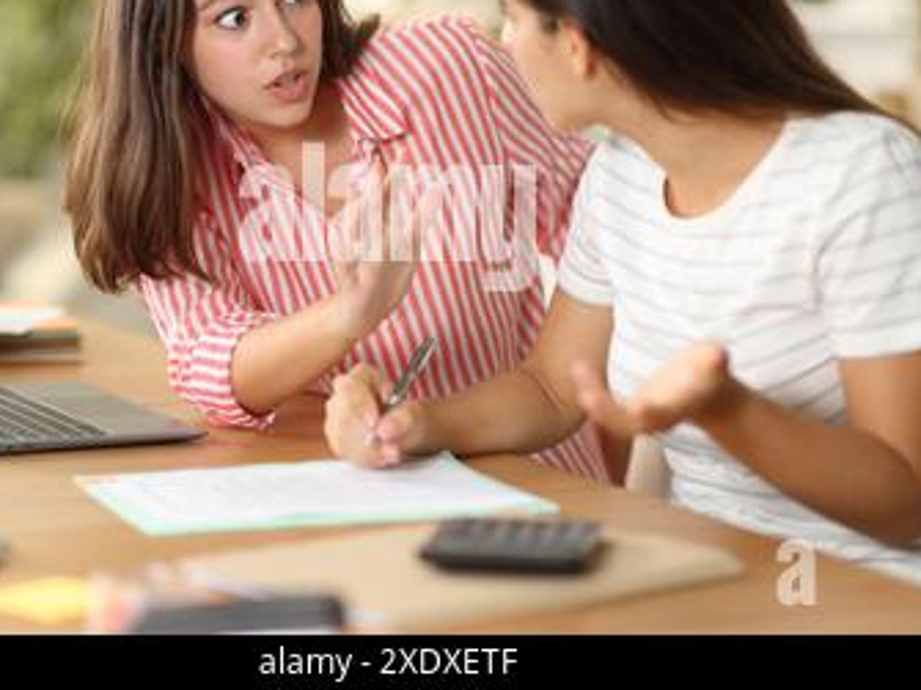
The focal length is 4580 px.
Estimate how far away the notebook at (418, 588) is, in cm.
253.0
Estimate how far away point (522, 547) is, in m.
2.543
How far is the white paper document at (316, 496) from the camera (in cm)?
276.4
